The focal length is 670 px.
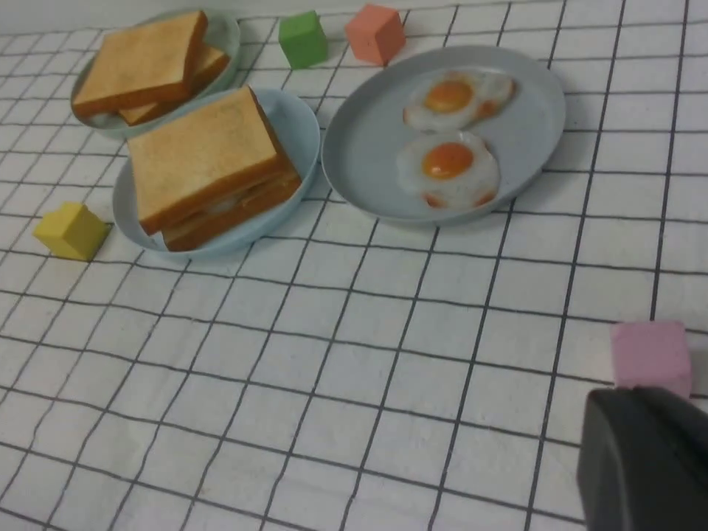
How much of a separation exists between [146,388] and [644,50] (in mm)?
448

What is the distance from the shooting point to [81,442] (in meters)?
0.456

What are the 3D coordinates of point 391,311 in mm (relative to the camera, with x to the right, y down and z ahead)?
(25, 31, 443)

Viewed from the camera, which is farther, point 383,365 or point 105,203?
point 105,203

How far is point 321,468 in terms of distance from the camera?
39.3 cm

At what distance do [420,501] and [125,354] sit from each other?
24.8 centimetres

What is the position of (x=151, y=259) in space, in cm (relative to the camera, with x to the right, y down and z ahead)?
(-16.3, -0.5, 54.3)

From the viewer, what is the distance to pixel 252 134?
52.6 centimetres

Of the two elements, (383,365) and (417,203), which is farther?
(417,203)

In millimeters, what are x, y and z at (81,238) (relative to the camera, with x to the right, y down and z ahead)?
(-224, -22, 556)

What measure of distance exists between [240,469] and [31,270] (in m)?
0.296

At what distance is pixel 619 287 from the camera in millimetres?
403

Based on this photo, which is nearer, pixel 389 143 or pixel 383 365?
pixel 383 365

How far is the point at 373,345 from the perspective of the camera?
43.2 cm

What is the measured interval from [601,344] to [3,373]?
434 millimetres

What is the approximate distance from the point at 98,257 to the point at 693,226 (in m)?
0.449

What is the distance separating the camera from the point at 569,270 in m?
0.421

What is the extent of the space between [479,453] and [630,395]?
28.1cm

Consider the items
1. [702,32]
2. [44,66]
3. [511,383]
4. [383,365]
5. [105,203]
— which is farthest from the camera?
[44,66]

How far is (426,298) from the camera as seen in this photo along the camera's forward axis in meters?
0.441

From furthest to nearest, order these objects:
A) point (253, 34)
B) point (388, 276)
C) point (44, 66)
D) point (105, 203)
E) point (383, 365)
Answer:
point (44, 66) > point (253, 34) > point (105, 203) > point (388, 276) > point (383, 365)

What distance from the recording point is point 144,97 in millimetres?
634

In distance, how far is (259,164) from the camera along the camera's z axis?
0.502 metres
